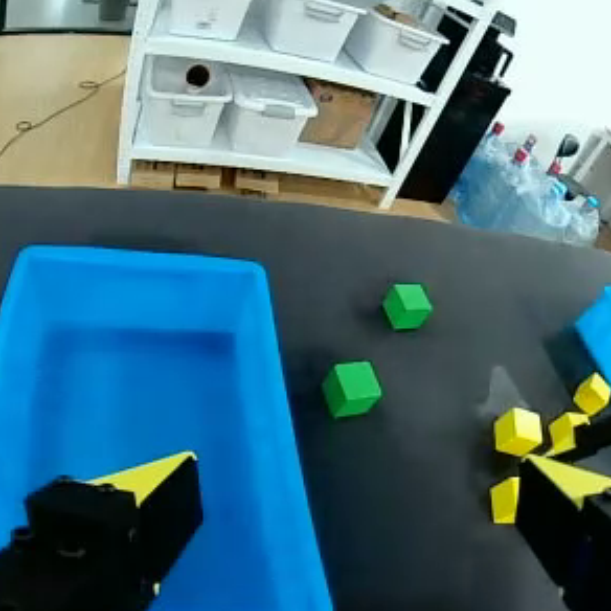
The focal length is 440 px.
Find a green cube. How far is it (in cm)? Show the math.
Location: (352, 390)
Endpoints: (324, 397), (378, 379)
Span in pixels = √((378 − 324)² + (397 − 379)²) = 57 px
Physical span ≈ 4.2 cm
Depth = focal length × physical span ÷ span in pixels = 440 × 4.2 ÷ 57 = 32.4 cm
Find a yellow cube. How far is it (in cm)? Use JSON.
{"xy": [519, 425], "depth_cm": 34.5}
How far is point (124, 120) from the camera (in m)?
1.26
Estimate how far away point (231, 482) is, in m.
0.26
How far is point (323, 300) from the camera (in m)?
0.40
